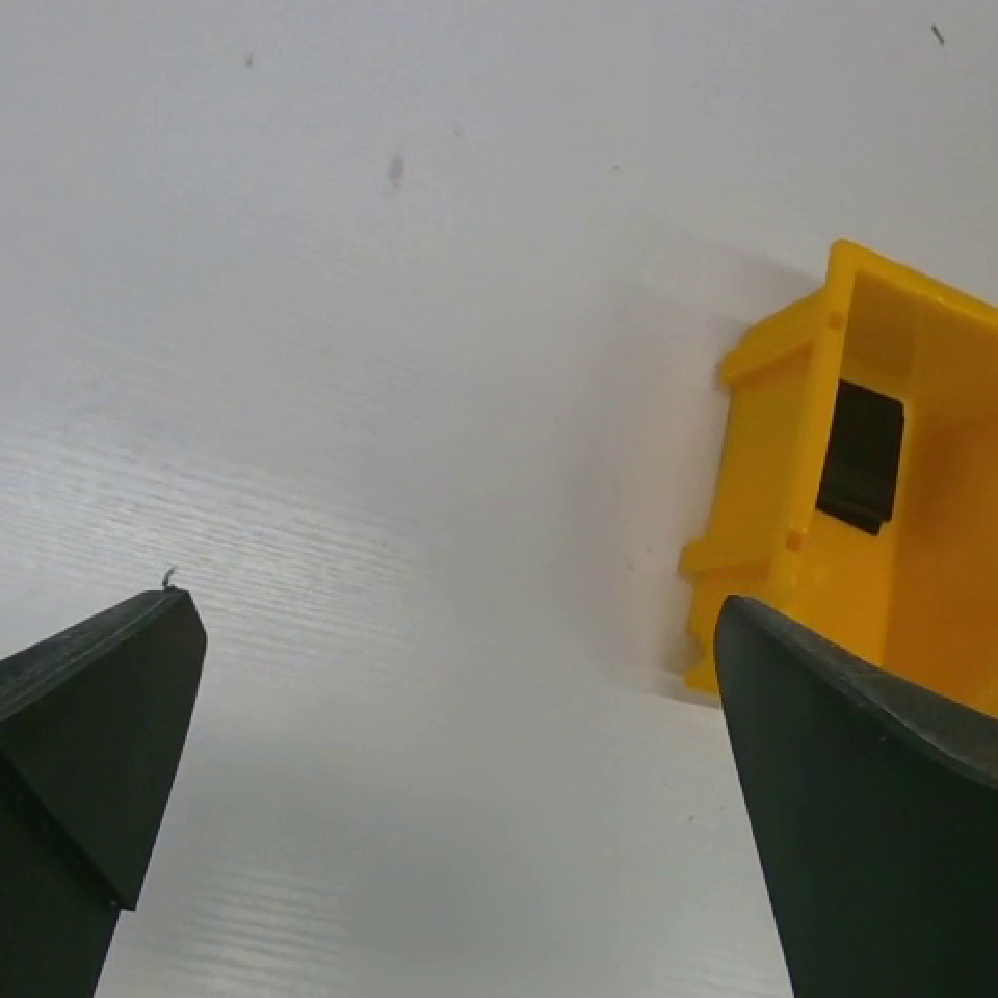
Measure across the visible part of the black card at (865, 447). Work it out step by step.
Physical size ~ 6.5 cm
Edge pixels: (851, 525), (875, 392)
Size in the image = sqrt((875 - 851)**2 + (525 - 392)**2) = 135 px
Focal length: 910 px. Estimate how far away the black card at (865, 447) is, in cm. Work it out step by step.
Distance from the camera = focal length * physical size / size in the image = 910 * 6.5 / 135 = 43.8 cm
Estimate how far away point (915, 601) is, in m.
0.405
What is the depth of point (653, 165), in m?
0.421
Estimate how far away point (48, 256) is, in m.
0.333
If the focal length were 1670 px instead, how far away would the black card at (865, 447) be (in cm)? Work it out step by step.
Distance from the camera = focal length * physical size / size in the image = 1670 * 6.5 / 135 = 80.4 cm
